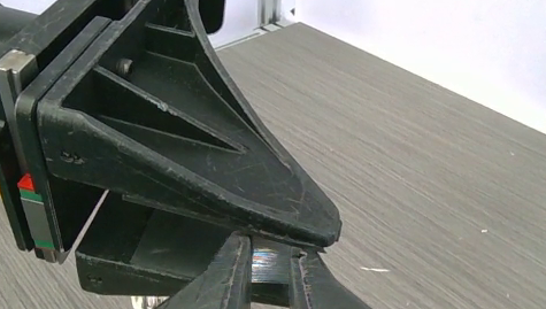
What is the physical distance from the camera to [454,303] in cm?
40.2

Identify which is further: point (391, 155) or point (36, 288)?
point (391, 155)

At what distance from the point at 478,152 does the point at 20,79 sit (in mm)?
540

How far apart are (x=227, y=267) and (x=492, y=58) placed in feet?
2.044

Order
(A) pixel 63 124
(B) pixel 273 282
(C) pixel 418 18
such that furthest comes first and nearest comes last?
(C) pixel 418 18, (B) pixel 273 282, (A) pixel 63 124

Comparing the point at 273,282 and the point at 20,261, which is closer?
the point at 273,282

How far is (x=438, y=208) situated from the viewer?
0.495 m

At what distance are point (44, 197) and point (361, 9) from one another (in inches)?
27.58

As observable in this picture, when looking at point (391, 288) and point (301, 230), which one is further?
point (391, 288)

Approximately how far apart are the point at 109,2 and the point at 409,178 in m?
0.416

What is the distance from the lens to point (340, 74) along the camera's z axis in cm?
71.5

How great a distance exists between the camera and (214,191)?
130 millimetres

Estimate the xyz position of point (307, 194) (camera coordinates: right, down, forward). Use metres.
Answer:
(0.010, 0.012, 0.142)

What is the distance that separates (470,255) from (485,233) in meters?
0.036

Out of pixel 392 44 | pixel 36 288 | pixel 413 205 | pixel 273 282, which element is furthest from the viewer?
pixel 392 44

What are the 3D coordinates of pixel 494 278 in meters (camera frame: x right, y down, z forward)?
(0.194, 0.109, 0.424)

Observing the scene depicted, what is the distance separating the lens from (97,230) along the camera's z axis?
6.35 inches

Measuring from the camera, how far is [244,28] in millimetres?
895

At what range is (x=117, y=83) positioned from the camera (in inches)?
5.51

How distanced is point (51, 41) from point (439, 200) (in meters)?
0.437

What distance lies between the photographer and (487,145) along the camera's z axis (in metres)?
0.586

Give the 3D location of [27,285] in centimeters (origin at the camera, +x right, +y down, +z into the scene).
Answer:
(-20.4, 10.9, 40.6)

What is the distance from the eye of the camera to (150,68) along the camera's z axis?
165 mm
